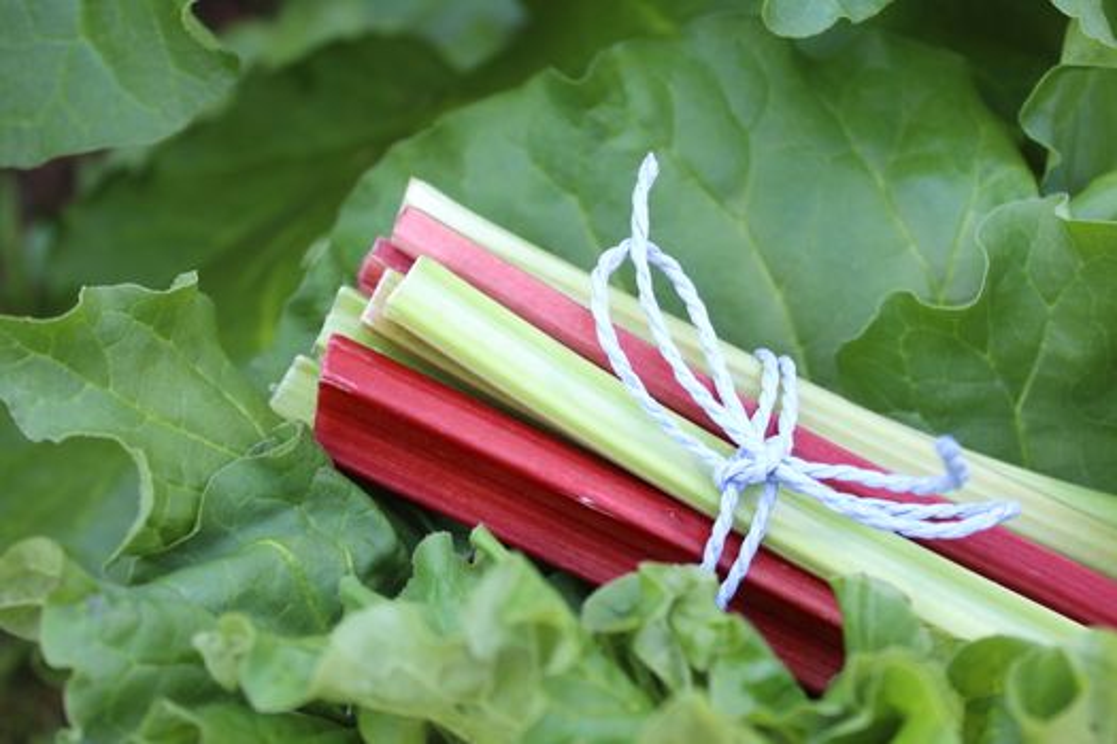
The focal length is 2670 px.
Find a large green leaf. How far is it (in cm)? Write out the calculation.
Location: (728, 175)
Opposite edges: (358, 188), (1028, 175)
Size in pixels = sqrt((1028 - 358)^2 + (188 - 175)^2) = 670 px
True size ≈ 20.7 cm
Distance from the camera = focal length * true size / size in pixels = 2670 * 20.7 / 670 = 82.5 cm
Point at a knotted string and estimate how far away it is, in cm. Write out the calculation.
Location: (752, 430)
Opposite edges: (594, 273), (964, 536)
Size in pixels = sqrt((964 - 594)^2 + (536 - 273)^2) = 454 px
True size ≈ 12.3 cm
Distance from the camera = focal length * true size / size in pixels = 2670 * 12.3 / 454 = 72.3 cm
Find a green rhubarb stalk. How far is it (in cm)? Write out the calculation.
Location: (677, 470)
Opposite edges: (390, 298), (1067, 636)
Size in pixels = sqrt((1067 - 390)^2 + (636 - 298)^2) = 757 px
True size ≈ 20.9 cm
Distance from the camera = focal length * true size / size in pixels = 2670 * 20.9 / 757 = 73.7 cm
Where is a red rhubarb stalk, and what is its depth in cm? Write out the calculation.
Location: (545, 494)
Opposite edges: (320, 383), (839, 638)
Size in pixels = sqrt((839 - 320)^2 + (638 - 383)^2) = 578 px
True size ≈ 16.0 cm
Distance from the camera = focal length * true size / size in pixels = 2670 * 16.0 / 578 = 73.9 cm
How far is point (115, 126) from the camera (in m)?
0.836
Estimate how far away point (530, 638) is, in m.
0.647
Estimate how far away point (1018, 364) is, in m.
0.775
